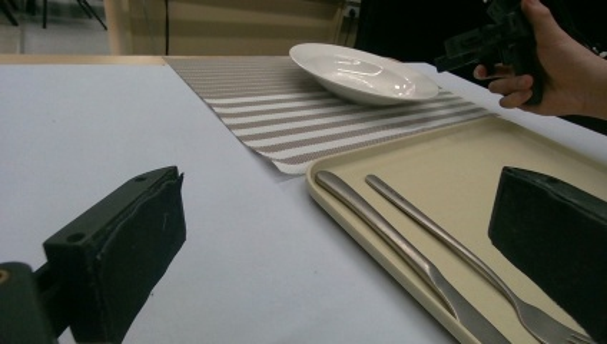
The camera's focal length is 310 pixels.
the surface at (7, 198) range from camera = 0.176 m
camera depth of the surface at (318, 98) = 0.404 m
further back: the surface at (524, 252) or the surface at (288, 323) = the surface at (288, 323)
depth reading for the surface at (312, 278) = 0.173 m
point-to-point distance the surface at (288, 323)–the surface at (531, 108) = 0.445 m
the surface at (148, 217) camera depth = 0.071 m
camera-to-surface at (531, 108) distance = 0.418 m
